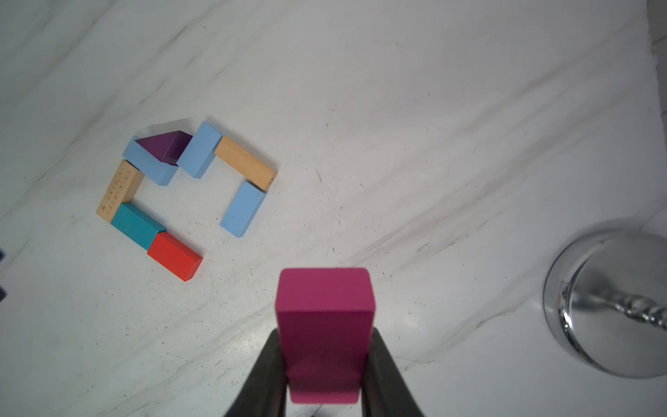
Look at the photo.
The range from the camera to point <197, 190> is 0.30 m.
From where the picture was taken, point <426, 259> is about 0.28 m away.
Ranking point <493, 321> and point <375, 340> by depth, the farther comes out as point <493, 321>.
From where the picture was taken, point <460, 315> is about 0.28 m away.
